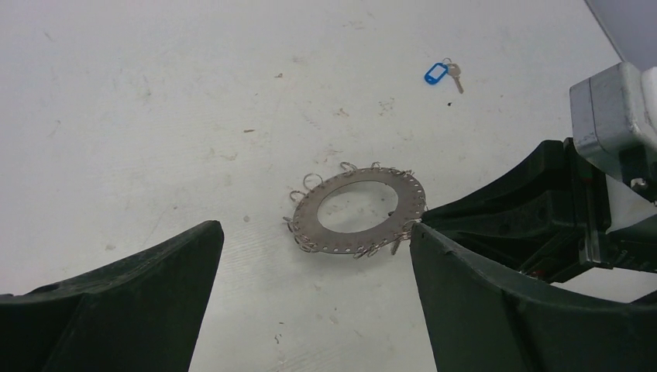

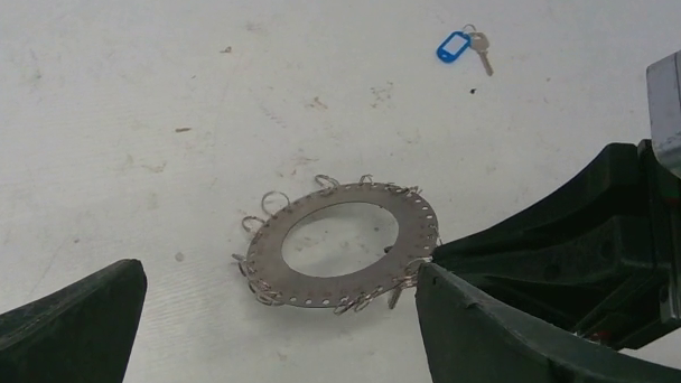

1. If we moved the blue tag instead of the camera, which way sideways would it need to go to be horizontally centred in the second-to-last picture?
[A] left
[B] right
[A]
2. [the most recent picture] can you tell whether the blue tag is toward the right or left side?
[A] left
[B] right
[B]
